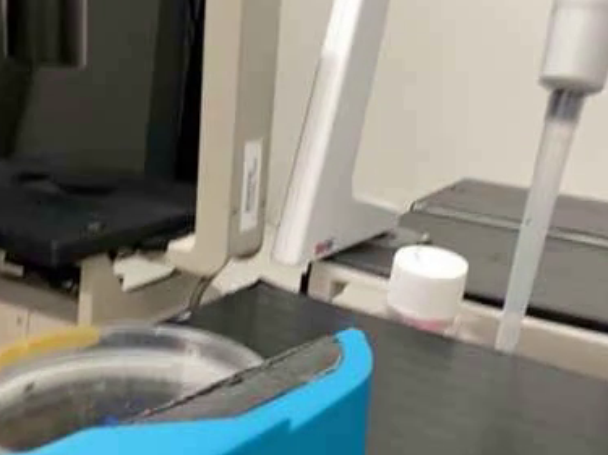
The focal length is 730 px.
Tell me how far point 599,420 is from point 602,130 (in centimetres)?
90.4

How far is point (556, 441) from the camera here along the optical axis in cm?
25.8

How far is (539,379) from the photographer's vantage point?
1.016 feet

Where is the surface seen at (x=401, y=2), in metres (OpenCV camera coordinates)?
(0.159, -0.367, 1.198)

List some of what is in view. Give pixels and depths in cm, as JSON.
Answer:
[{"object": "small white-capped bottle", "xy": [428, 285], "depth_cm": 37.1}]

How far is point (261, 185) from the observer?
435mm

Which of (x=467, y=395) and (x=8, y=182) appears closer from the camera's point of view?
(x=467, y=395)

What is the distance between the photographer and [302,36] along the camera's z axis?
126.8cm

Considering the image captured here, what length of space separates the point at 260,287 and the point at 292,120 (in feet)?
2.964

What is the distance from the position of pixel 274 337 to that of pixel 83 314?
0.142 metres

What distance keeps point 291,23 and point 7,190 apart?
0.877 meters

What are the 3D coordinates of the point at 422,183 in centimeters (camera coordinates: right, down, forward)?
(20.0, -7.4, 122.7)

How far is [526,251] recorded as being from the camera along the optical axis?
37.3 centimetres

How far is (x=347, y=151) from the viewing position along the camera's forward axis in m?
0.454

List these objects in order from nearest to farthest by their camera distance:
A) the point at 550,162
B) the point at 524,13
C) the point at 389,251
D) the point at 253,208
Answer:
the point at 550,162 < the point at 253,208 < the point at 389,251 < the point at 524,13

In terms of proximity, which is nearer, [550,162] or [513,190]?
[550,162]

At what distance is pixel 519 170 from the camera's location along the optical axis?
3.761 ft

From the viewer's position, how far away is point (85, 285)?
0.417 meters
